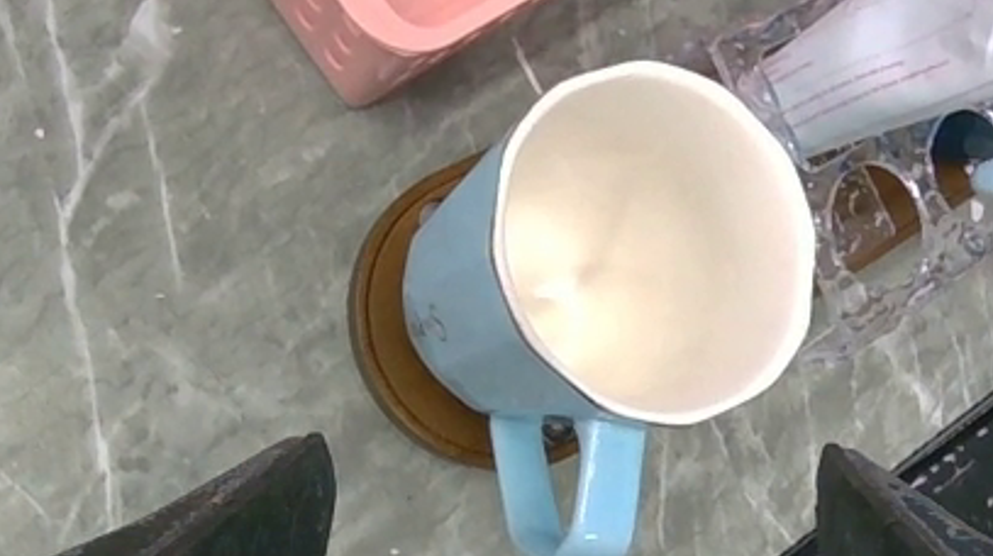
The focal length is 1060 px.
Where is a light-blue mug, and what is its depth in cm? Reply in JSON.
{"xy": [606, 286], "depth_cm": 32.4}
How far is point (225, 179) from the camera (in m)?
0.330
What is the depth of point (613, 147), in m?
0.262
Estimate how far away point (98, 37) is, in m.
0.318
